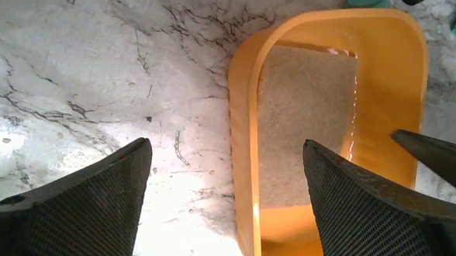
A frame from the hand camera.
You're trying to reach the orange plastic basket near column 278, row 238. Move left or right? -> Right
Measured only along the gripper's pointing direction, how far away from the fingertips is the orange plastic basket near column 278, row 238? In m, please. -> 0.014 meters
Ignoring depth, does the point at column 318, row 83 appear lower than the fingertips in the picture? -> No
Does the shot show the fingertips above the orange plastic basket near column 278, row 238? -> Yes
